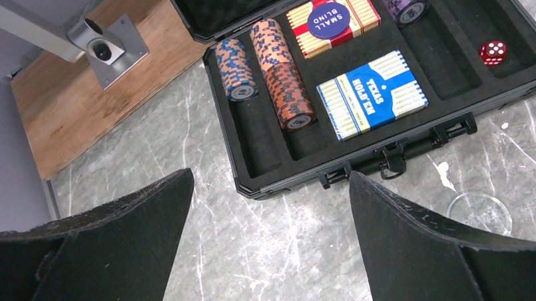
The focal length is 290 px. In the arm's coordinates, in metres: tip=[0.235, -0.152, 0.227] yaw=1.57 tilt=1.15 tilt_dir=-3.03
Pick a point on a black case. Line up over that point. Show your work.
Black case: at (477, 14)
Going straight down, the gripper lands at: (321, 199)
Offset right in the picture ~ 0.180 m
Offset up in the picture ~ 0.191 m
Picture right, in the arm's axes = (cos(yaw), sin(yaw)) = (cos(1.57), sin(1.57)) = (0.001, 1.000)
Picture up, in the arm's axes = (-sin(yaw), cos(yaw)) = (-1.000, 0.001)
Move = offset right * picture right + offset up * picture up = 0.180 * (0.001, 1.000) + 0.191 * (-1.000, 0.001) = (-0.191, 0.180) m
New position = tip + move = (0.235, -0.152) + (-0.191, 0.180) = (0.044, 0.028) m
Length of the move = sqrt((-0.191)**2 + 0.180**2) = 0.262 m
Lined up to begin with (within 0.02 m)? 0.262 >= 0.02, so no
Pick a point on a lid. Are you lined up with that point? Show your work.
Lid: at (220, 6)
Going straight down, the gripper lands at: (321, 199)
Offset right in the picture ~ -0.116 m
Offset up in the picture ~ 0.243 m
Picture right, in the arm's axes = (cos(yaw), sin(yaw)) = (cos(1.57), sin(1.57)) = (0.001, 1.000)
Picture up, in the arm's axes = (-sin(yaw), cos(yaw)) = (-1.000, 0.001)
Move = offset right * picture right + offset up * picture up = -0.116 * (0.001, 1.000) + 0.243 * (-1.000, 0.001) = (-0.243, -0.116) m
New position = tip + move = (0.235, -0.152) + (-0.243, -0.116) = (-0.008, -0.268) m
Length of the move = sqrt((-0.243)**2 + (-0.116)**2) = 0.269 m
Lined up (within 0.02 m)? 0.269 >= 0.02, so no
